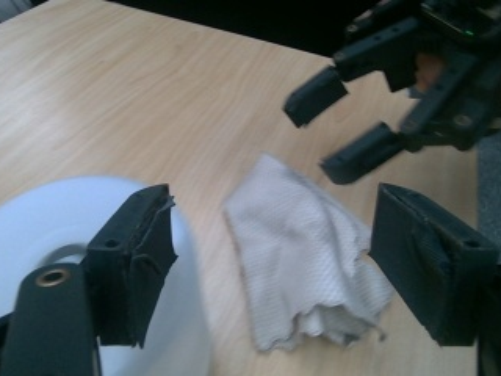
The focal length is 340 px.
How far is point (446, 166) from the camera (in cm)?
31.2
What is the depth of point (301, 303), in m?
0.204
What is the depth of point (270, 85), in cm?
38.3
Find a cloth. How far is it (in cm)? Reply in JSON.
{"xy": [320, 293], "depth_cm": 19.9}
